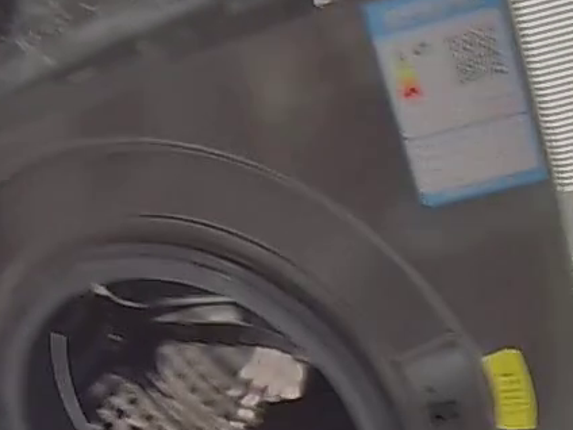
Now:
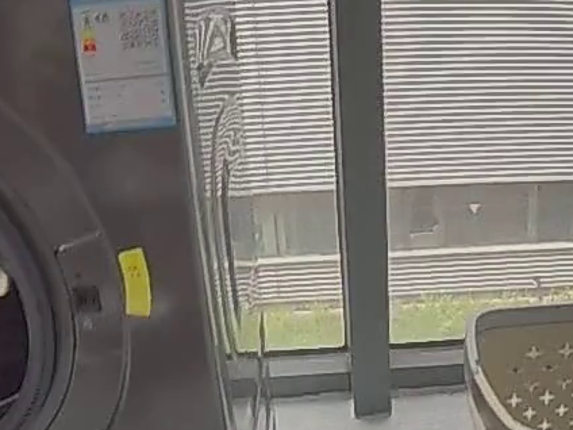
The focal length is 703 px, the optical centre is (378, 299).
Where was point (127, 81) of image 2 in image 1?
[469, 130]
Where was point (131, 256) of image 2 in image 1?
[502, 359]
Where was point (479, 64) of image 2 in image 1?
out of view
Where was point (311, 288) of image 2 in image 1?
out of view
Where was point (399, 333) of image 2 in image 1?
out of view
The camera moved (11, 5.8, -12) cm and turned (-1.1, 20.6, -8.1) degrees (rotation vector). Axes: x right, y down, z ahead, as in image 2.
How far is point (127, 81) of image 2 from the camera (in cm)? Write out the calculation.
Same point in image 1: (469, 130)
Lens distortion: too large to triangulate
Depth ≈ 46.9 cm
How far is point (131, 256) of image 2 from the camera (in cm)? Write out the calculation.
Same point in image 1: (502, 359)
Lens distortion: too large to triangulate
Depth ≈ 52.3 cm
